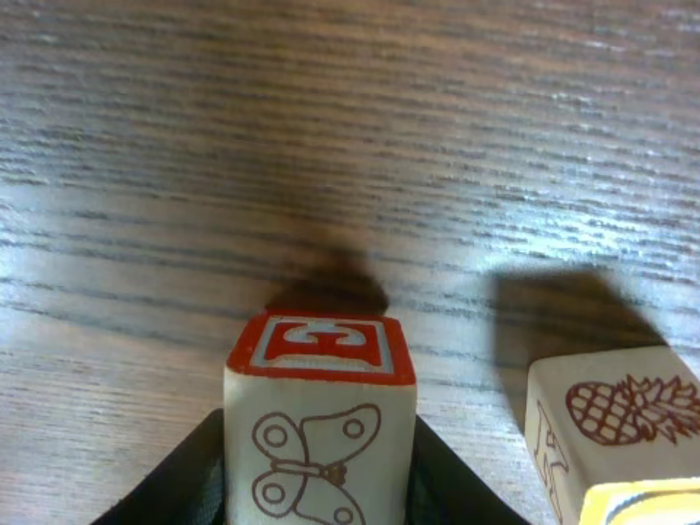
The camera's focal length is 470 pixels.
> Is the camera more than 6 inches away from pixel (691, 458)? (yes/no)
No
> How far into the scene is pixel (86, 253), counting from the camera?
9.0 centimetres
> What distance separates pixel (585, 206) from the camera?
8.8 centimetres
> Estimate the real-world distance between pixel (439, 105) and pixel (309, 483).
6.4 centimetres
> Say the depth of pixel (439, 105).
7.7 centimetres
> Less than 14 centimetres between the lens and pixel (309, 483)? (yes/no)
Yes
